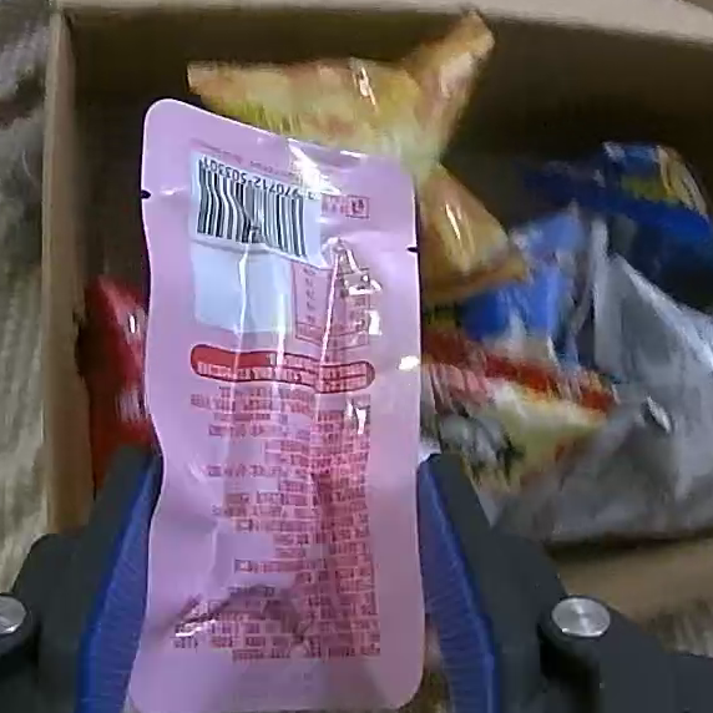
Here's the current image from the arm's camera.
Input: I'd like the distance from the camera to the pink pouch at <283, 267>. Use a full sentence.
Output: In this image, the depth of the pink pouch at <283, 267> is roughly 5.0 in.
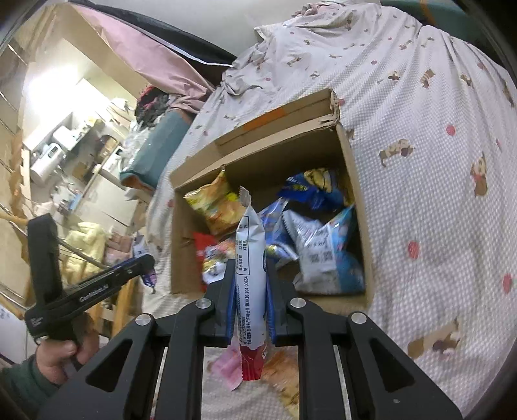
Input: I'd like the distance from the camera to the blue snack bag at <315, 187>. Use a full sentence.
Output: In this image, the depth of the blue snack bag at <315, 187> is roughly 9.2 in.
